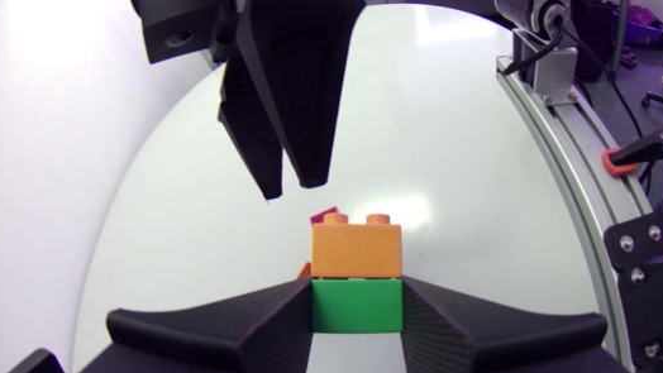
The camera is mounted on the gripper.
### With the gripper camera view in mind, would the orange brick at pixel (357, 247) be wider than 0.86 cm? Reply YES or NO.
YES.

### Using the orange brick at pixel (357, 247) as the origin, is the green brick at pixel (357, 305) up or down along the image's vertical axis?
Down.

